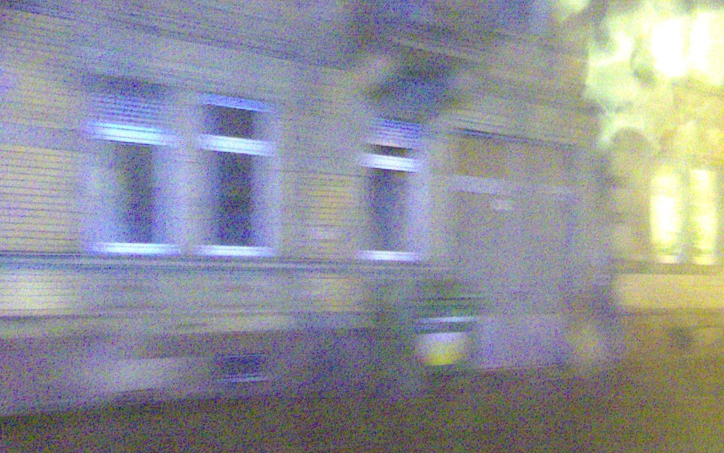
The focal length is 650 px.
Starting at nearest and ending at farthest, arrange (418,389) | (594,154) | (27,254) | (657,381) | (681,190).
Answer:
(27,254) < (418,389) < (657,381) < (594,154) < (681,190)

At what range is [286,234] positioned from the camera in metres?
8.94

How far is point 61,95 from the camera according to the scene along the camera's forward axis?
26.5ft

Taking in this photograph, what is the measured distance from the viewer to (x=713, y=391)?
8.15 meters

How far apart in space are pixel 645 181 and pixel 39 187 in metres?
9.33

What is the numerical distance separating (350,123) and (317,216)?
134 cm

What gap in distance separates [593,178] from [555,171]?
70 centimetres

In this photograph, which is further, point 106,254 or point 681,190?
point 681,190

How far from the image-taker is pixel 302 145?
9012mm

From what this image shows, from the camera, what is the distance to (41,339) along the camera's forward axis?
7.72m

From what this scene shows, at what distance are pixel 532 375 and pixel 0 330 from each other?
686 cm

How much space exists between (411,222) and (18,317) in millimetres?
5092

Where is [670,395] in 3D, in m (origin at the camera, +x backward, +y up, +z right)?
(-7.88, -2.10, 4.02)

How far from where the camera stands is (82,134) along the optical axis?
8.12 m

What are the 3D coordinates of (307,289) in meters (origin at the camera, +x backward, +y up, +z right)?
(-8.95, -0.83, -0.71)

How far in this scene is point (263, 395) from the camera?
836 cm

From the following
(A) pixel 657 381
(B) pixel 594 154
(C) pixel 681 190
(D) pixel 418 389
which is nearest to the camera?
(D) pixel 418 389

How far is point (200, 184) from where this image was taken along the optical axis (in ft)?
29.0

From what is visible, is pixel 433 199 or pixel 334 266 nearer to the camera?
pixel 334 266

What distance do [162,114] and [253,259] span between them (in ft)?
6.67

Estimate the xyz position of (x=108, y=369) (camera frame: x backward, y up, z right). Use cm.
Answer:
(-783, -158, -285)

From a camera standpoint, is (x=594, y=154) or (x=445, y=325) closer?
(x=445, y=325)

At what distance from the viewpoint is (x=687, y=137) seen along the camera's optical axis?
11.9 metres
